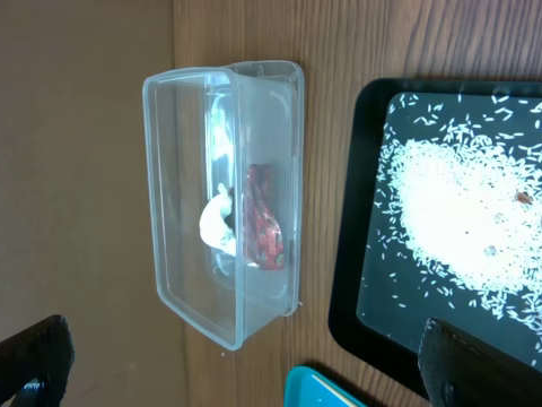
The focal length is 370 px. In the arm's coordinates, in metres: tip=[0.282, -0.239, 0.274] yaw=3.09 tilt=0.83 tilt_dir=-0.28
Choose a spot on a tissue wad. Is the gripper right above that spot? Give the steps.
Tissue wad: pixel (216, 223)
Where the gripper would land: (511, 185)
Gap right in the image ≈ -0.335 m
Gap up in the image ≈ -0.107 m
Image right, in the arm's axes = (cos(yaw), sin(yaw)) = (cos(3.09), sin(3.09)) = (-0.999, 0.052)
Image up, in the arm's axes = (-sin(yaw), cos(yaw)) = (-0.052, -0.999)
Move = gap right × image right + gap up × image up = -0.335 × (-0.999, 0.052) + (-0.107) × (-0.052, -0.999) = (0.340, 0.089) m
Goal = tip + move = (0.282, -0.239) + (0.340, 0.089) = (0.622, -0.150) m
Distance to move = √(0.340² + 0.089²) = 0.351 m
Lined up (within 0.02 m)? 0.351 ≥ 0.02, so no
